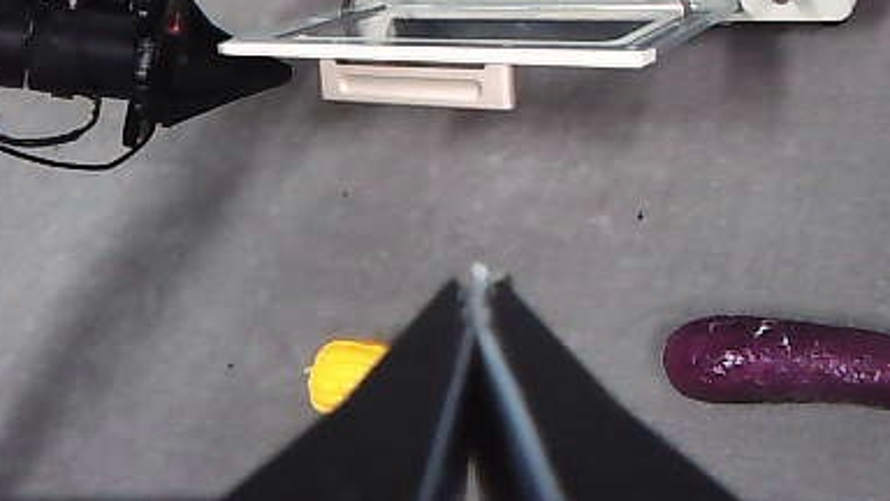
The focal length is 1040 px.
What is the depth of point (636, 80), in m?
0.685
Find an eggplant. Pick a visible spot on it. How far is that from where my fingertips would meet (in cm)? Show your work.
Where the fingertips would meet: at (483, 302), depth ≈ 13.4 cm
Eggplant: at (715, 358), depth ≈ 50.2 cm
Forward = object depth − fingertip depth = 50.2 − 13.4 = 36.8 cm
Right of the fingertips ≈ 11.1 cm
Down from the fingertips ≈ 9.8 cm
Straight-line distance = √(forward² + right² + down²) = √(36.8² + 11.1² + 9.8²) = 39.7 cm
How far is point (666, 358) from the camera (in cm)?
52.5
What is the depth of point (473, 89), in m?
0.628
